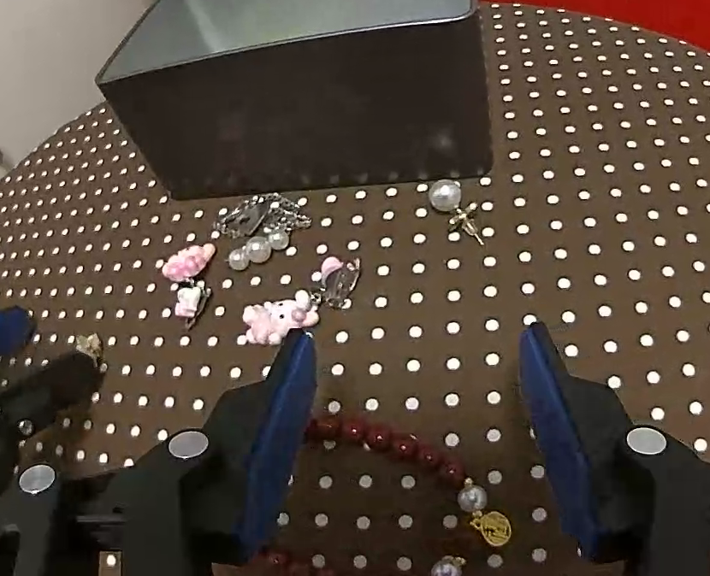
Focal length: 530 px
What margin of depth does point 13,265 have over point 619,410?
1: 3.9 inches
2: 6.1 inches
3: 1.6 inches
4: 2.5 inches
2
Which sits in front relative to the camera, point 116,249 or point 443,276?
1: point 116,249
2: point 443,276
2
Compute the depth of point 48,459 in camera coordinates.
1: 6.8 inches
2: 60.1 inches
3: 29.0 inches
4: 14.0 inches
1
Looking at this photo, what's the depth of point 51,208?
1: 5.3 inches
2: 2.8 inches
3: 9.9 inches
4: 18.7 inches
3
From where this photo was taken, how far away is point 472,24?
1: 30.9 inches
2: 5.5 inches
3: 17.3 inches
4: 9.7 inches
2
